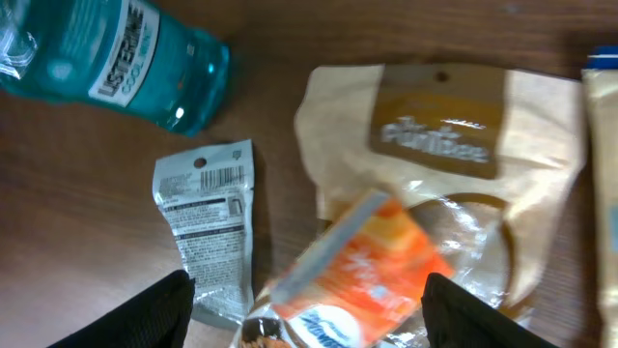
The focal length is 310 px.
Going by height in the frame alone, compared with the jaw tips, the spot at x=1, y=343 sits lower.
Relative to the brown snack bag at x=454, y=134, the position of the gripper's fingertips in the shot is lower.
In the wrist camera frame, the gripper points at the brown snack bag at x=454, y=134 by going up.
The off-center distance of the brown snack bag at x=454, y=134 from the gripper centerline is 8 centimetres right.
